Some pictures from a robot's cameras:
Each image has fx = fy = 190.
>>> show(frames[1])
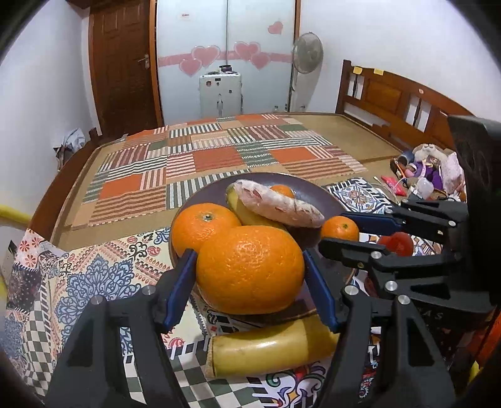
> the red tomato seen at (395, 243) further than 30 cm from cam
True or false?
False.
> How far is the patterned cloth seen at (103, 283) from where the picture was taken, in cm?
The camera sees the patterned cloth seen at (103, 283) at a depth of 15.4 cm.
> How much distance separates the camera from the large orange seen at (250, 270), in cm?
The large orange seen at (250, 270) has a depth from the camera of 9.5 cm.
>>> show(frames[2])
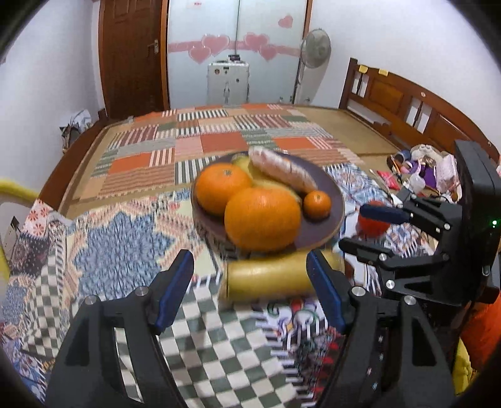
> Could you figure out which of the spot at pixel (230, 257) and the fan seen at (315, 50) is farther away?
When the spot at pixel (230, 257) and the fan seen at (315, 50) are compared by camera distance, the farther is the fan seen at (315, 50).
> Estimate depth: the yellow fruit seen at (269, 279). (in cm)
The yellow fruit seen at (269, 279) has a depth from the camera of 14.4 cm.
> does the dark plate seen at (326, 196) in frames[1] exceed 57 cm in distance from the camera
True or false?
False.
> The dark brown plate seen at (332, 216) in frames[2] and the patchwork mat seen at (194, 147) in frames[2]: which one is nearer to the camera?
Of the dark brown plate seen at (332, 216) in frames[2] and the patchwork mat seen at (194, 147) in frames[2], the camera is closer to the dark brown plate.
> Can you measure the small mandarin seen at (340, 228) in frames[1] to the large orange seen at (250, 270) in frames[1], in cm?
Going straight from the small mandarin seen at (340, 228) in frames[1] to the large orange seen at (250, 270) in frames[1] covers 8.3 cm.
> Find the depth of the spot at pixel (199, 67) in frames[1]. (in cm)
The depth of the spot at pixel (199, 67) in frames[1] is 150.7 cm.
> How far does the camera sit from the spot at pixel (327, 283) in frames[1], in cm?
Along the camera's viewing axis, the spot at pixel (327, 283) in frames[1] is 8.1 cm out.
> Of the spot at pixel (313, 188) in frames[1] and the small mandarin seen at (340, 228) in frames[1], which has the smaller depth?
Of the spot at pixel (313, 188) in frames[1] and the small mandarin seen at (340, 228) in frames[1], the one in front from the camera's view is the small mandarin seen at (340, 228) in frames[1].
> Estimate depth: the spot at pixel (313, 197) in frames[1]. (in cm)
The distance from the camera to the spot at pixel (313, 197) in frames[1] is 23.5 cm.
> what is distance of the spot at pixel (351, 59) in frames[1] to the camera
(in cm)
Along the camera's viewing axis, the spot at pixel (351, 59) in frames[1] is 110.2 cm out.
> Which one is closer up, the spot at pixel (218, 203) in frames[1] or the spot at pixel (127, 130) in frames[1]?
Of the spot at pixel (218, 203) in frames[1] and the spot at pixel (127, 130) in frames[1], the camera is closer to the spot at pixel (218, 203) in frames[1].
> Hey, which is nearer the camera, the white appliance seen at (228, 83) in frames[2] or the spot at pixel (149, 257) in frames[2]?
Of the white appliance seen at (228, 83) in frames[2] and the spot at pixel (149, 257) in frames[2], the lower depth value goes to the spot at pixel (149, 257) in frames[2].
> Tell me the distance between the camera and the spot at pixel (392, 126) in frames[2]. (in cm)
From the lens, the spot at pixel (392, 126) in frames[2] is about 103.4 cm away.
